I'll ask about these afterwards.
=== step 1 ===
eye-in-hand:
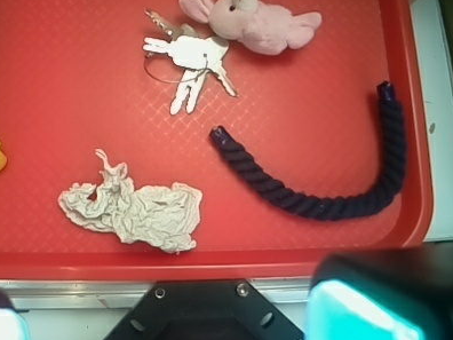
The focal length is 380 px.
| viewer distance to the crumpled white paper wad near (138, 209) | 10.3 in. |
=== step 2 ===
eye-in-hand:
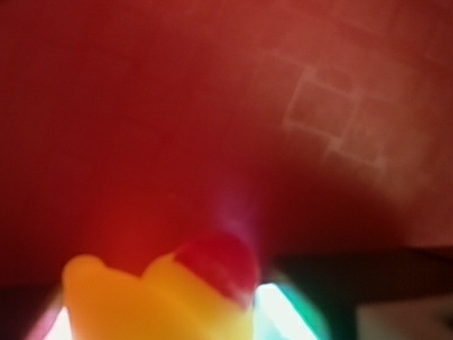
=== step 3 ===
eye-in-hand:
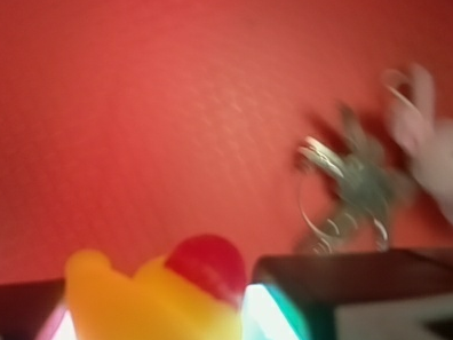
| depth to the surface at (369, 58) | 7.4 in. |
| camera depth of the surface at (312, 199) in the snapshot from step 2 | 2.5 in. |
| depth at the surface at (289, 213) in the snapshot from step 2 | 2.5 in. |
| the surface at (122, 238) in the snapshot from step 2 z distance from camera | 2.3 in. |
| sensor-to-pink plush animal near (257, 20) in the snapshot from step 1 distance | 10.6 in. |
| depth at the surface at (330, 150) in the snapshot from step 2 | 2.5 in. |
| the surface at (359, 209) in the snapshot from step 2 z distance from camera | 2.6 in. |
